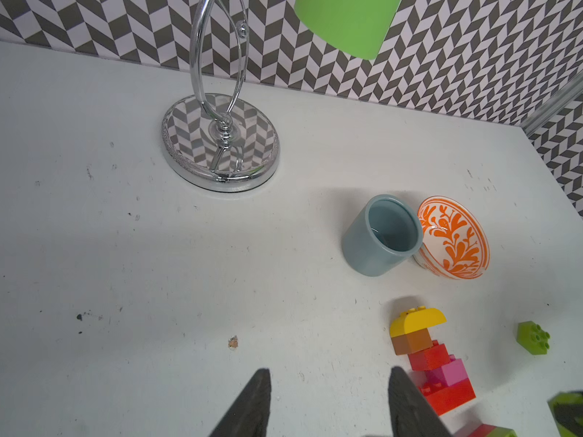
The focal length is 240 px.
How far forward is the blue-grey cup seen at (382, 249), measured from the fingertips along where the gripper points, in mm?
166 millimetres forward.
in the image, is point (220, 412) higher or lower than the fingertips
Point (220, 412) is lower in the image.
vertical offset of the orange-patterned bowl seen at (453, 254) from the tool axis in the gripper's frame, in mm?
Move 100 millimetres down.
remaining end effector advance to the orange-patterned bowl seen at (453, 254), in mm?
Around 252 millimetres to go.
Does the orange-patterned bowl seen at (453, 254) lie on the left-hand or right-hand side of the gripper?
Pretty sure it's right.
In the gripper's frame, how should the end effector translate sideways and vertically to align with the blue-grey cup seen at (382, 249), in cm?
The gripper should go 6.9 centimetres to the right and 4.4 centimetres down.
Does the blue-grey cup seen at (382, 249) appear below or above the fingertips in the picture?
The blue-grey cup seen at (382, 249) appears above the fingertips in the picture.
